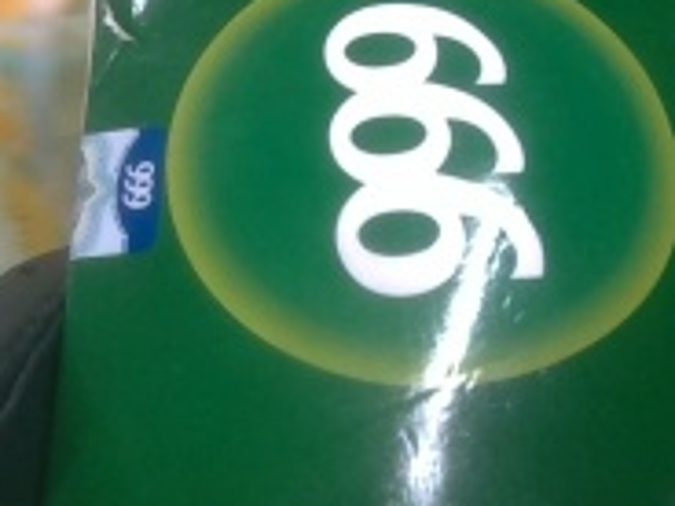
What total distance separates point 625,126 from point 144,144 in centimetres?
4.8

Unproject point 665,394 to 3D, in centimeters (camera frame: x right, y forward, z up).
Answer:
(2.8, 6.8, -1.2)

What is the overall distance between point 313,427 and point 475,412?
0.044 feet

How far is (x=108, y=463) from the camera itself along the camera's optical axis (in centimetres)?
6.7

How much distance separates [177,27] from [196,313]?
33mm

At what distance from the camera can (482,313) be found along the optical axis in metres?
0.07

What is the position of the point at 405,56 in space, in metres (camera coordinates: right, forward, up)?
(0.007, 0.081, 0.020)

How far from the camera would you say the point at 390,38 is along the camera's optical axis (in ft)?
0.27

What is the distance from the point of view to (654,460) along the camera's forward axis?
66 mm

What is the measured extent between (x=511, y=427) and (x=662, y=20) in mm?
48

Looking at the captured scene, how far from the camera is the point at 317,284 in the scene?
7.1 centimetres

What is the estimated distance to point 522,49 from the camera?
0.268 feet

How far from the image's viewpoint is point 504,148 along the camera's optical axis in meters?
0.08

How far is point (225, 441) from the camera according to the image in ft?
0.22

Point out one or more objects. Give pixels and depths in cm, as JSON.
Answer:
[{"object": "green box", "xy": [387, 254], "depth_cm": 7.2}]
